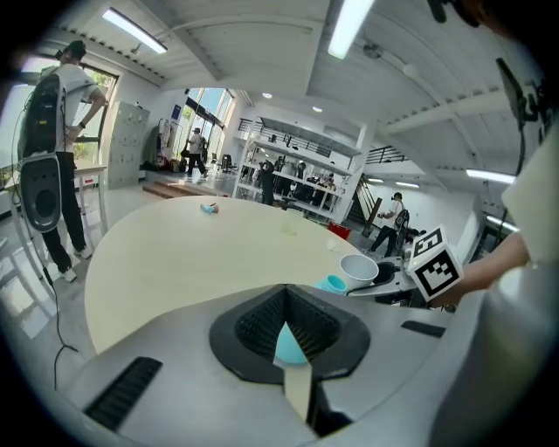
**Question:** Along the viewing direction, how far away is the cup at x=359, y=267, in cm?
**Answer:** 24.3 cm.

